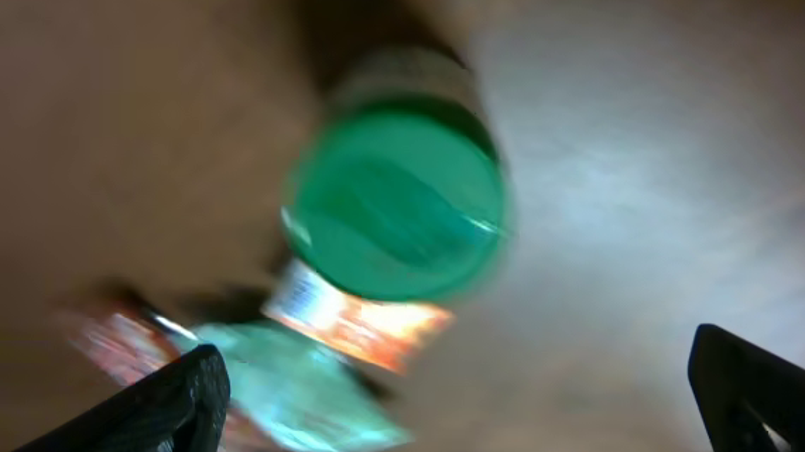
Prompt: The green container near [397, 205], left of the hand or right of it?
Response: I'm going with left.

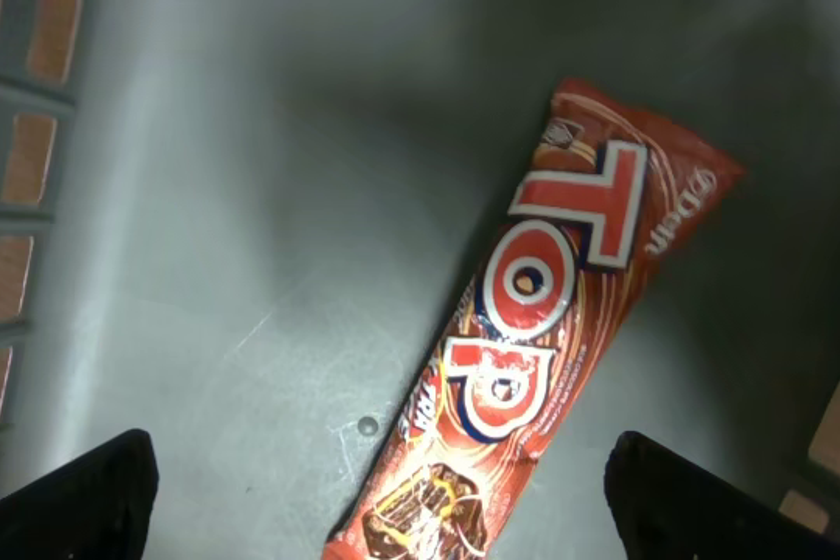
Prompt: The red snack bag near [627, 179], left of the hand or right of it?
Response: I'm going with right.

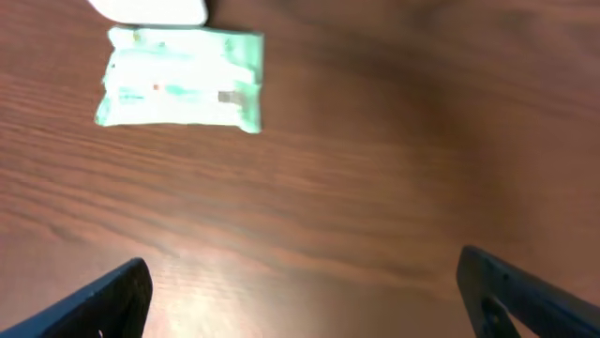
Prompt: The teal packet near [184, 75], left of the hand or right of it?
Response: I'm going with left.

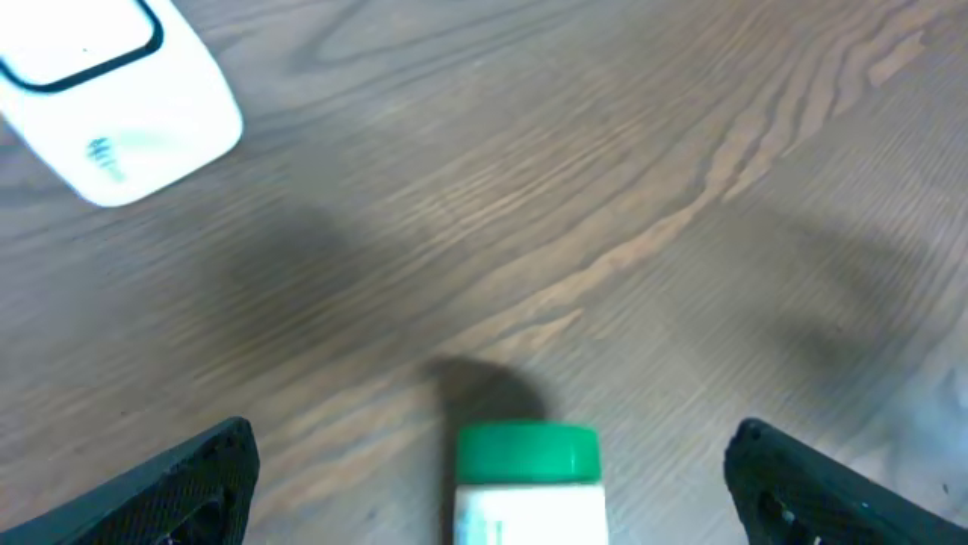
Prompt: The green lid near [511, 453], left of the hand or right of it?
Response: I'm going with right.

